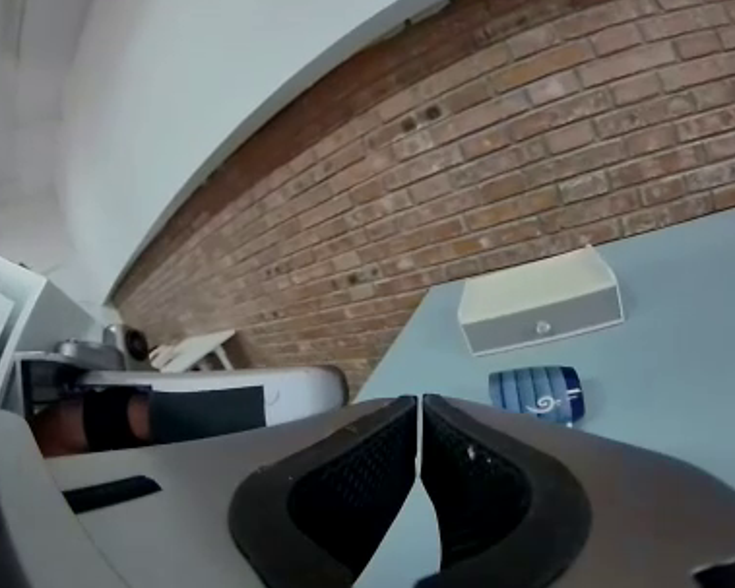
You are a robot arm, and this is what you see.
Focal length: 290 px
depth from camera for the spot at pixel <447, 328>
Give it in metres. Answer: about 0.588 m
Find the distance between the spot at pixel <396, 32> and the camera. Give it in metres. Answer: about 0.558 m
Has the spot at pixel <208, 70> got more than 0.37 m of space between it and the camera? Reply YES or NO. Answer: YES
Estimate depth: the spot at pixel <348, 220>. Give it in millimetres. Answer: about 894 mm
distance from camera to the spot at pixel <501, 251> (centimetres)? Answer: about 69.3 cm
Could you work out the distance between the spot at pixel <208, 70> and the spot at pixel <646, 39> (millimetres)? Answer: about 1197 mm
